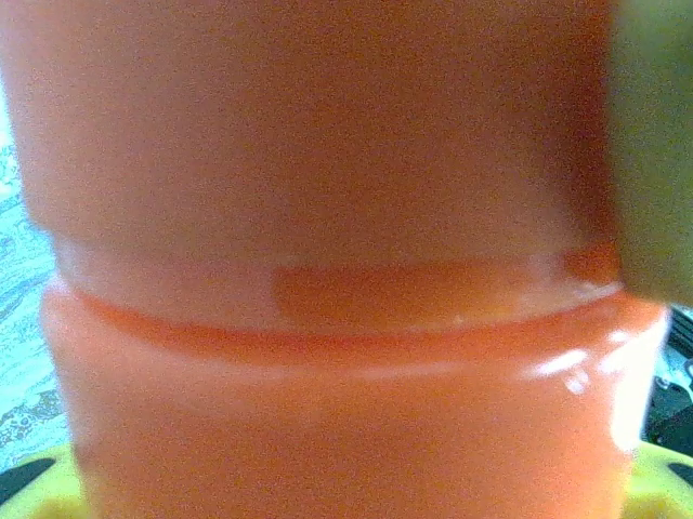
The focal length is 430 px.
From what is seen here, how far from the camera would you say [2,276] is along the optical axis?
1.337 ft

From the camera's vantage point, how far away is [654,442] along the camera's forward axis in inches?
17.02

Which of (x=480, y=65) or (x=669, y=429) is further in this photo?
(x=669, y=429)

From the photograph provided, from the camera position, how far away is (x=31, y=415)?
0.325 meters

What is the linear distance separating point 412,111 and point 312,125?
0.010 metres

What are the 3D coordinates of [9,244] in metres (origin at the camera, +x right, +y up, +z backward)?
(-0.356, 0.016, -0.436)

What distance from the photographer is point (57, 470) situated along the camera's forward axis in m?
0.063

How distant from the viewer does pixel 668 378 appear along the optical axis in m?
0.483

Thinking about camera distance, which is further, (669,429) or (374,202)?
(669,429)

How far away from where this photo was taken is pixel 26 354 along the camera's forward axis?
0.359 metres

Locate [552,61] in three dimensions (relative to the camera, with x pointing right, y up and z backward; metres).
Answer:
(0.020, 0.020, -0.043)

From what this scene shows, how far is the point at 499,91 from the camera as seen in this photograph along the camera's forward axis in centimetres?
4.4

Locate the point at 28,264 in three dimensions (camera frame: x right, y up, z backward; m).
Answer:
(-0.326, -0.004, -0.424)

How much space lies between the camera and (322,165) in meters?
0.044

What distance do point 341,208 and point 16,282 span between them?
0.485 metres

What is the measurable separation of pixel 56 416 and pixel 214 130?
38.4 cm

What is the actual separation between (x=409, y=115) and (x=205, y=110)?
0.021 m

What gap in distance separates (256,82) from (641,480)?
0.075 meters

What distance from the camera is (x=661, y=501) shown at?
0.058 m

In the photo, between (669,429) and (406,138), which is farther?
(669,429)
